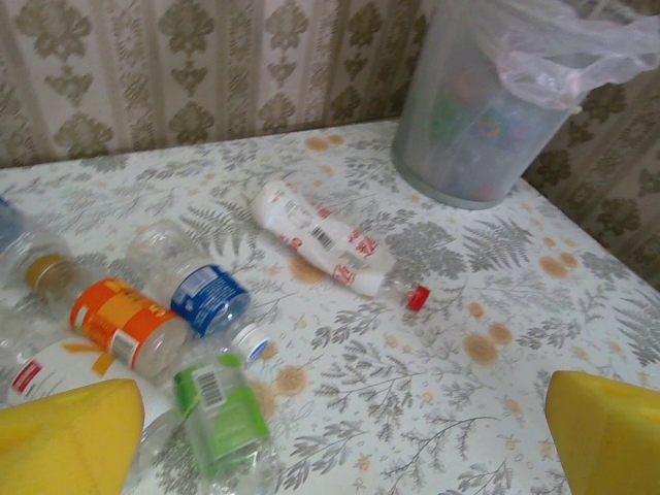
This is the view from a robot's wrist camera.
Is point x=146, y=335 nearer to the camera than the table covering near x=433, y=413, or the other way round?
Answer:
point x=146, y=335
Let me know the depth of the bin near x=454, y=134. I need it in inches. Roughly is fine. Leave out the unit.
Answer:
22
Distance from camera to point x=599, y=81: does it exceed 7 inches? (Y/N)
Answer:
Y
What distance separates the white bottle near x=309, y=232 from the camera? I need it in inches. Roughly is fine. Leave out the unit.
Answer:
19
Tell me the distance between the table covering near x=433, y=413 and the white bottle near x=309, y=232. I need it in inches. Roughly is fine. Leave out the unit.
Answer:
9
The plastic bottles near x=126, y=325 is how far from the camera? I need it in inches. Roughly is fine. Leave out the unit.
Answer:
13
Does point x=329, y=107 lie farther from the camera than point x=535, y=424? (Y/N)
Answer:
Y
